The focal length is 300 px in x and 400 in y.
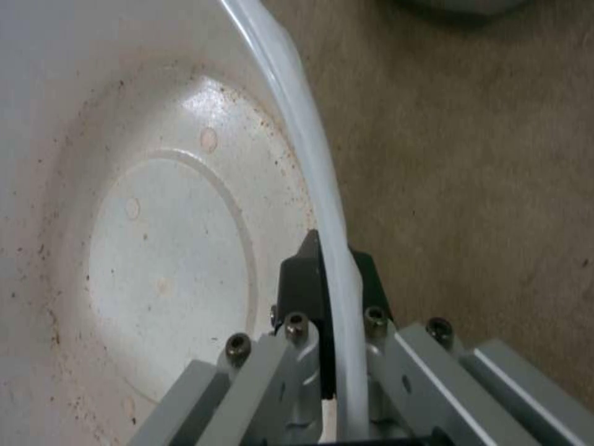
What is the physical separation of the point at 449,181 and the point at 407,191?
0.090m

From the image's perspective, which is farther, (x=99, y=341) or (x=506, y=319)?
(x=506, y=319)

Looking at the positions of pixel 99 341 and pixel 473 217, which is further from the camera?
pixel 473 217

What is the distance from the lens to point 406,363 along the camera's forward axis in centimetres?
7.9

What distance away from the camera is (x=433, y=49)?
2.155 feet

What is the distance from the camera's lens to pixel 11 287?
0.172m

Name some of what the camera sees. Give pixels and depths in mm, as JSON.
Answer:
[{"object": "floor", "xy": [470, 162], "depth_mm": 639}, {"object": "white container", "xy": [154, 236], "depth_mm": 182}]

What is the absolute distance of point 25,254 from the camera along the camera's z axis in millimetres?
175

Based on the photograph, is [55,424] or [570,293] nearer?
[55,424]

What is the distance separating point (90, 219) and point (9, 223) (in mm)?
38

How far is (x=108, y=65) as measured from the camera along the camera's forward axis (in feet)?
0.545

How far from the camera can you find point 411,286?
0.720 metres

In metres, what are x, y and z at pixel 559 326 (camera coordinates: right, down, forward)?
(0.493, 0.140, 0.572)

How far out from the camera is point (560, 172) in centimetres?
56.1

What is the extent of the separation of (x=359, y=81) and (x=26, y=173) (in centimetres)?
69.5

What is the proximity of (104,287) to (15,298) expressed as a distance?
45 millimetres

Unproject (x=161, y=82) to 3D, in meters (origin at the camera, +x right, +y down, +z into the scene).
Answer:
(-0.078, -0.062, 0.172)

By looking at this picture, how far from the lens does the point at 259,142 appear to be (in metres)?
0.170
